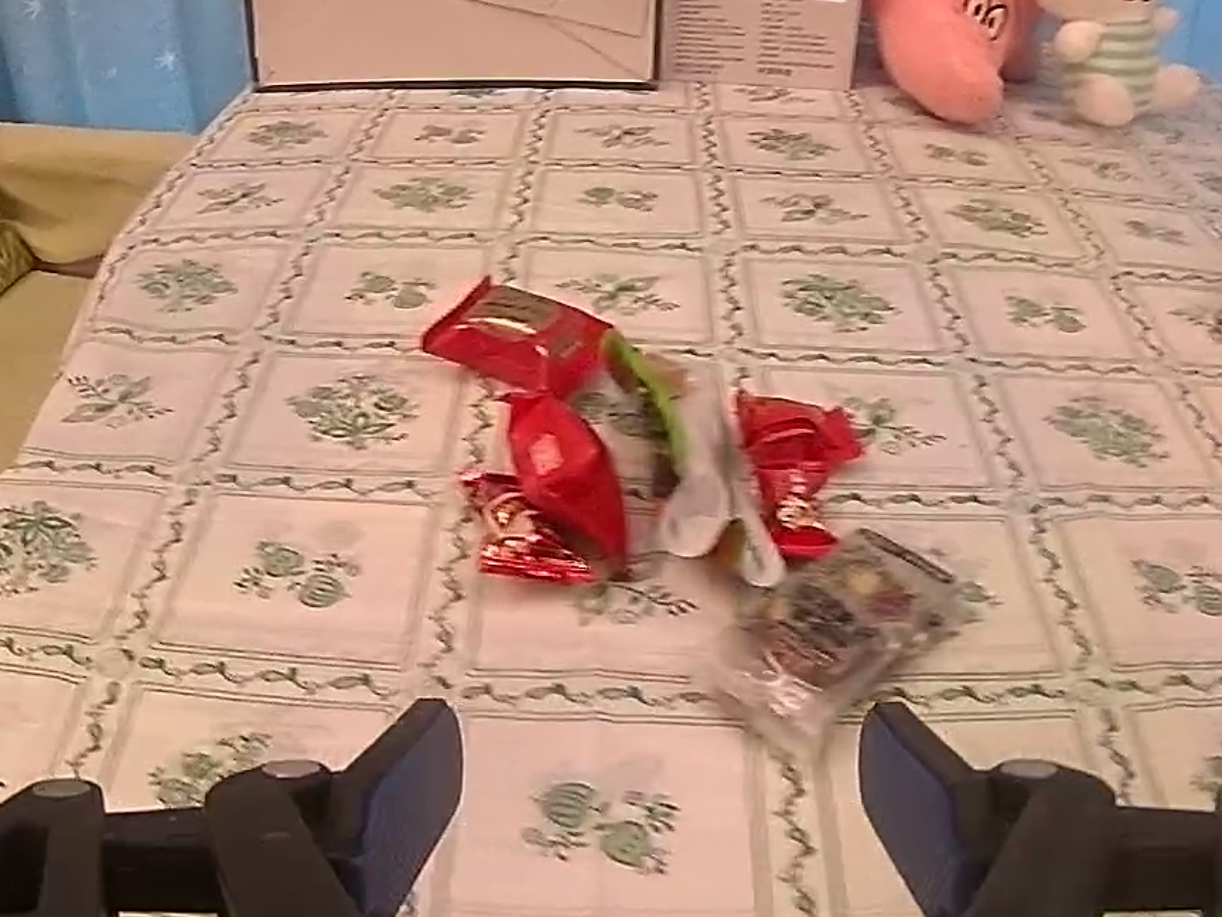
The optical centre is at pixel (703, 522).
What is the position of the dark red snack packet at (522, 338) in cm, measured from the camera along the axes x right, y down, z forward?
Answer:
-5.3, -4.7, 39.0
